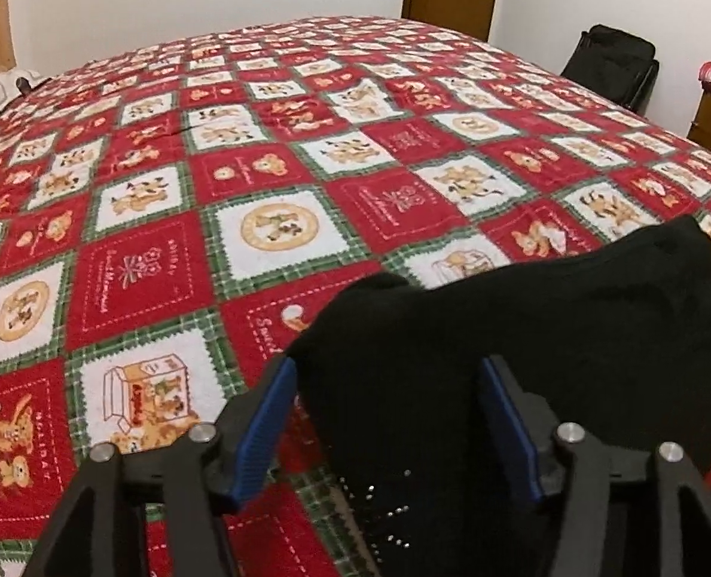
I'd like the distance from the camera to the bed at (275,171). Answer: I'd estimate 291 millimetres.
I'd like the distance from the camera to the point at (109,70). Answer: I'd estimate 695 millimetres.
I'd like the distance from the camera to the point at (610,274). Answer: I'd estimate 146 millimetres.
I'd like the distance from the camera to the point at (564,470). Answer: I'd estimate 66 millimetres.
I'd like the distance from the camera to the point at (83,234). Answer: I'd estimate 221 millimetres.
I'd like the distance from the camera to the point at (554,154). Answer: I'd estimate 330 millimetres.
